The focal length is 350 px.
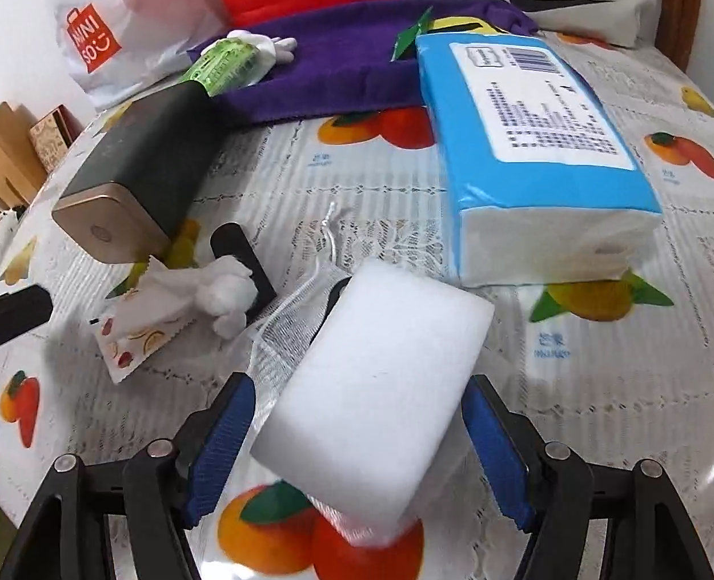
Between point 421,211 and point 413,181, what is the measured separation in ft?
0.079

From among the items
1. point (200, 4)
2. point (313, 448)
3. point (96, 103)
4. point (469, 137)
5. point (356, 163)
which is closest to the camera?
point (313, 448)

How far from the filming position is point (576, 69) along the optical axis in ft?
0.806

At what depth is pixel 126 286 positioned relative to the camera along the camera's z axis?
0.194 metres

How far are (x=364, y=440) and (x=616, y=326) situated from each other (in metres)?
0.124

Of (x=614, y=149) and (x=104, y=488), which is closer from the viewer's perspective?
(x=104, y=488)

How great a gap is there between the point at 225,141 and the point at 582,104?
9.87 inches

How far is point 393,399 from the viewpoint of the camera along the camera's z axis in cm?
10.0

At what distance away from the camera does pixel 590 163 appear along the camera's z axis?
10.6 cm

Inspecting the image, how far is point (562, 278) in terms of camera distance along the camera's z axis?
14.1 cm

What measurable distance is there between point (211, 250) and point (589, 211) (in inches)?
7.53

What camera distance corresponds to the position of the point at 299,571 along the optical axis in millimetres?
103

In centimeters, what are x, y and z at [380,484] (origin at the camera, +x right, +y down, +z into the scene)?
(0.7, 5.6, 9.0)

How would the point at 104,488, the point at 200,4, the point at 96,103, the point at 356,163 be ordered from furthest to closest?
1. the point at 96,103
2. the point at 200,4
3. the point at 356,163
4. the point at 104,488

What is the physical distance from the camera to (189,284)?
154mm

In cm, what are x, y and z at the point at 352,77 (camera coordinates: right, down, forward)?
(-0.4, -14.6, 21.0)

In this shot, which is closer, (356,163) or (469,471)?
(469,471)

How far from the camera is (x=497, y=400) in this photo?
0.092m

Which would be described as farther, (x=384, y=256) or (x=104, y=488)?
(x=384, y=256)

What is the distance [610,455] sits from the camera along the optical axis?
102 millimetres

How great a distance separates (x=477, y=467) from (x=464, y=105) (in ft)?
0.487

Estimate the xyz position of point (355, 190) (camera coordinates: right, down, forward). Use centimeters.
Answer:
(-0.1, -5.7, 19.7)
